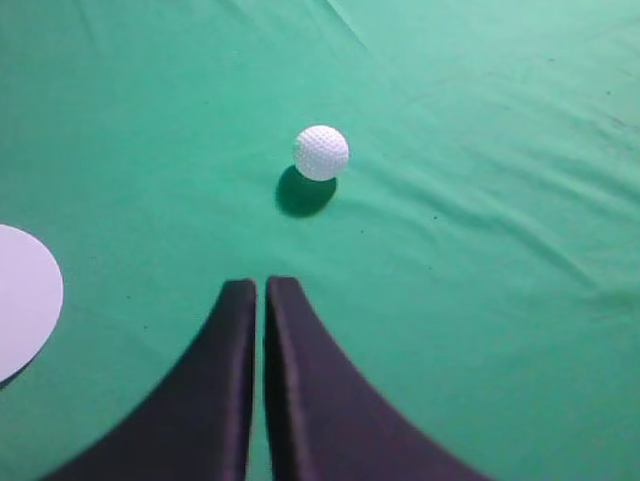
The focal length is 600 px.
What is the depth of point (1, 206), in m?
0.43
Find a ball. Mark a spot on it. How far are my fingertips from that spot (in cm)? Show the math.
Where the fingertips would meet: at (263, 324), depth ≈ 12.0 cm
Ball: at (321, 146), depth ≈ 41.5 cm
Forward = object depth − fingertip depth = 41.5 − 12.0 = 29.5 cm
Right of the fingertips ≈ 4.5 cm
Down from the fingertips ≈ -4.5 cm
Distance = √(forward² + right² + down²) = √(29.5² + 4.5² + (-4.5)²) = 30.2 cm
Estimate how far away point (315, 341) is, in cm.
9.1
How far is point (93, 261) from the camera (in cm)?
40.3
